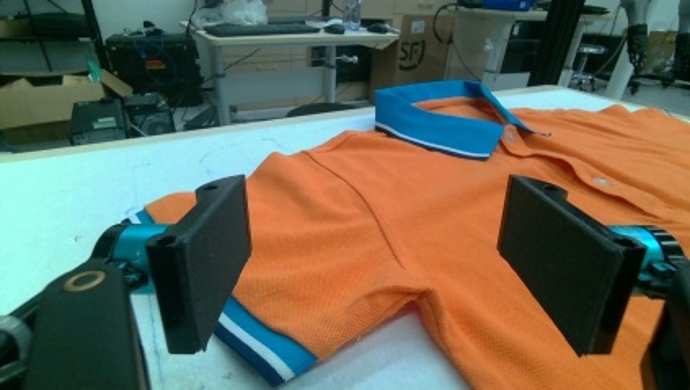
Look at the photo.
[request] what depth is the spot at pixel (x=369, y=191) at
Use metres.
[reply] 0.267 metres
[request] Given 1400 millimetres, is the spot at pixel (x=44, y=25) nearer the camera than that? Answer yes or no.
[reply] no
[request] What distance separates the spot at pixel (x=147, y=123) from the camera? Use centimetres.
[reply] 140.8 centimetres
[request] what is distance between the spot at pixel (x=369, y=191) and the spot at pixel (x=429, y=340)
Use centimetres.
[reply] 13.0 centimetres
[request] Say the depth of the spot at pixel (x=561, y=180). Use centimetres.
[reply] 28.7 centimetres
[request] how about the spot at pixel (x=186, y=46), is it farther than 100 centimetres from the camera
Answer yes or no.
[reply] yes
